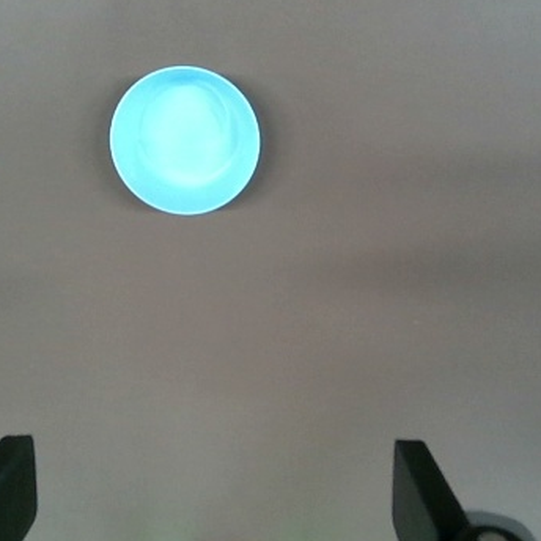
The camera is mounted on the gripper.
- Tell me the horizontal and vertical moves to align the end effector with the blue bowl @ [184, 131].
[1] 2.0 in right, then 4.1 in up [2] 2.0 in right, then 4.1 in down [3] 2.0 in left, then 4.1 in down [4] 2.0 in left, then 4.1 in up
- 4
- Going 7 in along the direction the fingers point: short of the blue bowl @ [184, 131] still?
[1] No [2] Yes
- 2
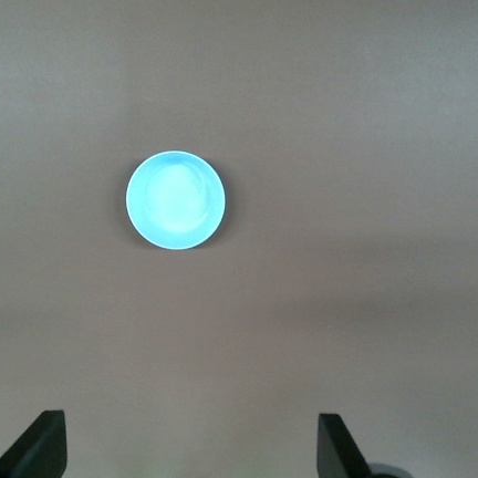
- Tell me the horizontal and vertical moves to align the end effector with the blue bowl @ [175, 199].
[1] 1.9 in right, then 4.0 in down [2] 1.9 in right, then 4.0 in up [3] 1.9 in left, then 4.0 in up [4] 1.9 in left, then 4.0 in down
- 3
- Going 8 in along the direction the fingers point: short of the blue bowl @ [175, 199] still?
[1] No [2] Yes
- 2
